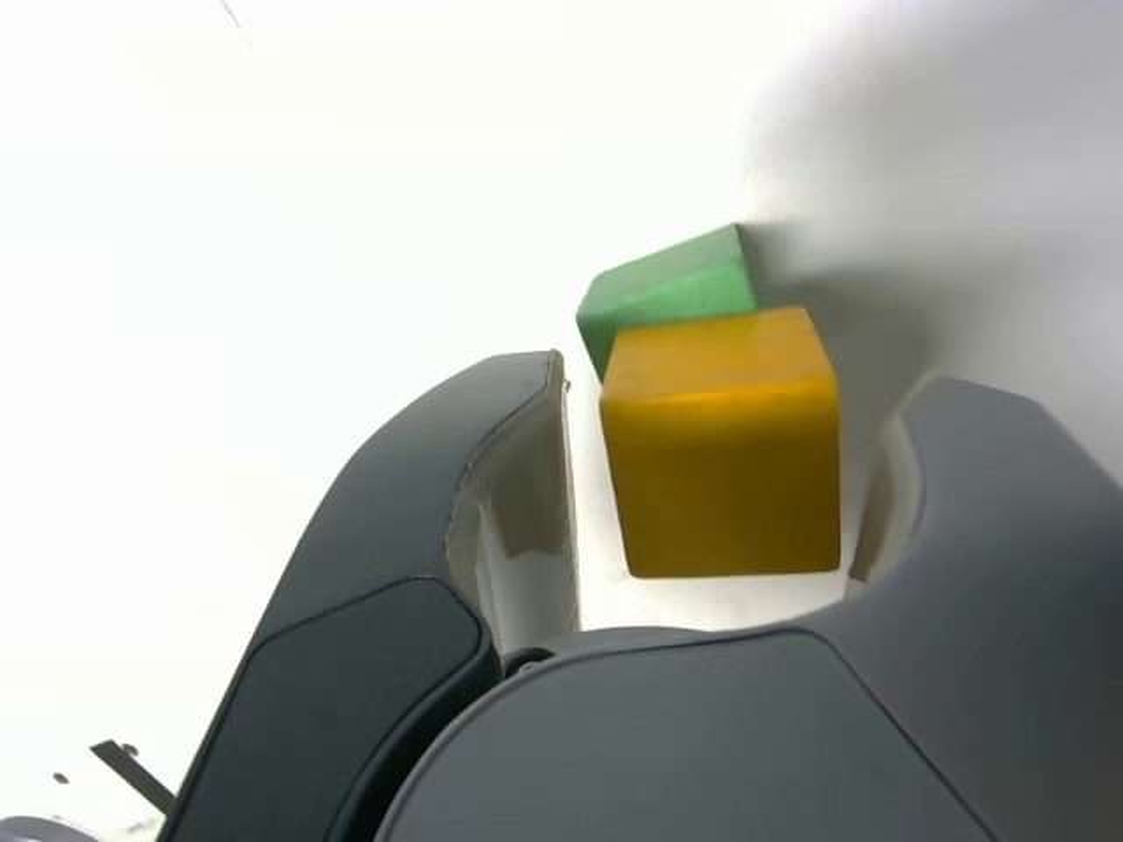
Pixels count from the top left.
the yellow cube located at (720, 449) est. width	38 mm
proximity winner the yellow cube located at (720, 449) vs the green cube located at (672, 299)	the yellow cube
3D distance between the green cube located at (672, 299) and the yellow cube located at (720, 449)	47 mm
